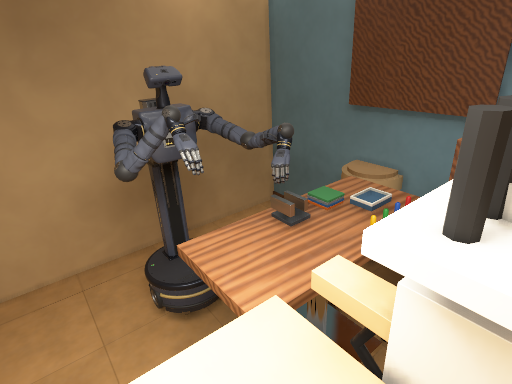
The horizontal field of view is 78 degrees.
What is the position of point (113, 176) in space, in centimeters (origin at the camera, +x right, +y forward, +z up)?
(-107.5, 239.4, 11.7)

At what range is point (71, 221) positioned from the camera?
230.6 cm

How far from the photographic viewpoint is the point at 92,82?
6.990 ft

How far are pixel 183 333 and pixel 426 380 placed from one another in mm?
1606

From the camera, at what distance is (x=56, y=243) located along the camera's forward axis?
7.505 ft

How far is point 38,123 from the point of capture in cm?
201.6

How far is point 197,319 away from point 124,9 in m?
2.078

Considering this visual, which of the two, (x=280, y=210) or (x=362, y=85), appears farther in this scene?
(x=362, y=85)

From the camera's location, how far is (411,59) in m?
1.919

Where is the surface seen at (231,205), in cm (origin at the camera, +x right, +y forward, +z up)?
(-24.5, 317.6, -13.5)

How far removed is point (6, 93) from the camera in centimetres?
187.8

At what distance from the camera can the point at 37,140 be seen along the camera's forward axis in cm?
203.8

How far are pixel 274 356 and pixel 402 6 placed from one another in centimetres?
206.9

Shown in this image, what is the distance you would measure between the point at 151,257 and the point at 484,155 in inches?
82.03

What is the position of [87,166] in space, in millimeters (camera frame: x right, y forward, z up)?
(-1202, 2263, 182)

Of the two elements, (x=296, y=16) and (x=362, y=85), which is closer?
(x=362, y=85)

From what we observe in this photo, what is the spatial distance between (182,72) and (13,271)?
1.861 meters

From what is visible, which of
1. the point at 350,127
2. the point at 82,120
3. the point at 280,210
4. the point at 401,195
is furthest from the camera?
the point at 350,127

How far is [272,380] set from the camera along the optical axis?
56.7 centimetres

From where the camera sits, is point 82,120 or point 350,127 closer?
point 82,120

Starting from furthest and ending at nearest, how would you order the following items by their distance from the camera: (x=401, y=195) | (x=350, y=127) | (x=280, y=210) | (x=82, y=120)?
(x=350, y=127) → (x=82, y=120) → (x=401, y=195) → (x=280, y=210)

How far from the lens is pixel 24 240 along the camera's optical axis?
7.082 ft

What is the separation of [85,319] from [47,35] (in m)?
1.762
